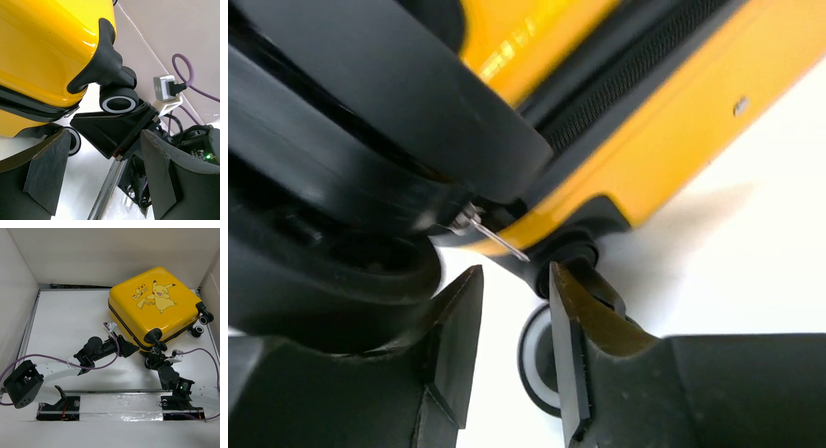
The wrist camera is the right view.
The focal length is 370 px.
**I want to know the distance between the gripper fingertips and the corner wheel seen at [536, 359]. I need it in metres. Just the number.**
0.055

